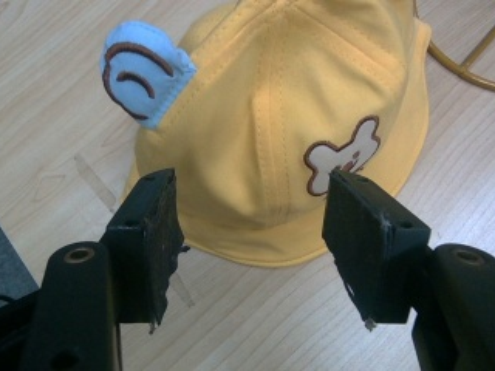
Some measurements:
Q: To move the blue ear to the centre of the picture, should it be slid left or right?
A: Right.
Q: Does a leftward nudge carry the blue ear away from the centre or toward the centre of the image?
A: Away from the centre.
